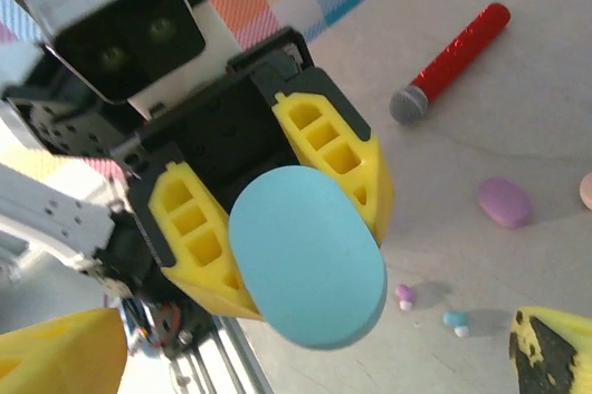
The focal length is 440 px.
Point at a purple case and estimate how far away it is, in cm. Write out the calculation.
Pixel: (504, 202)
Edge pixels: (484, 181), (527, 223)
Apparent size = sqrt((527 - 484)^2 + (223 - 181)^2) = 60 px
True size: about 6.1 cm
Depth = focal length * true size / apparent size = 440 * 6.1 / 60 = 44.7 cm
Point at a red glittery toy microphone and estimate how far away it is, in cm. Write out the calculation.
Pixel: (450, 61)
Edge pixels: (440, 53), (461, 74)
Apparent size = sqrt((461 - 440)^2 + (74 - 53)^2) = 30 px
True size: about 4.0 cm
Depth = focal length * true size / apparent size = 440 * 4.0 / 30 = 58.7 cm
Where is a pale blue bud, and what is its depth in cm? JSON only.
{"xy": [454, 320], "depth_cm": 42.2}
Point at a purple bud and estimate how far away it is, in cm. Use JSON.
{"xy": [406, 294], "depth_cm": 45.6}
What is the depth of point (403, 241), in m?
0.51
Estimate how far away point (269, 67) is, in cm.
17.5
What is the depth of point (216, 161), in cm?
19.5
